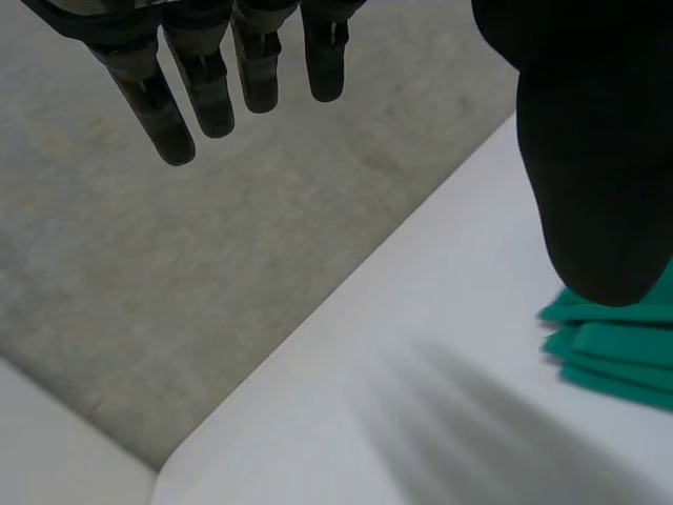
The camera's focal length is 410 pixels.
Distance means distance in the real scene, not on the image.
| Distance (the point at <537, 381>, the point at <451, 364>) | 7.7 cm. |
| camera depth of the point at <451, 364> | 32.6 cm. |
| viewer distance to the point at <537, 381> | 25.8 cm. |
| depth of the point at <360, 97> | 65.7 cm. |
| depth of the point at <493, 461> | 23.8 cm. |
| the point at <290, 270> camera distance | 66.3 cm. |
